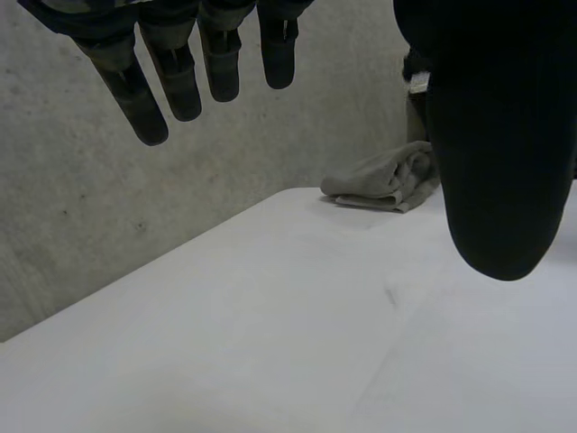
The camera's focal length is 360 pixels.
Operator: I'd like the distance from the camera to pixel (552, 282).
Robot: Depth: 0.37 metres.
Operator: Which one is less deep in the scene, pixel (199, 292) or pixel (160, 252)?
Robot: Pixel (199, 292) is nearer.
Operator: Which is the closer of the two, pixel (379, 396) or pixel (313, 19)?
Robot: pixel (379, 396)
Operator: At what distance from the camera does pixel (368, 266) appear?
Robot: I'd say 0.49 metres.
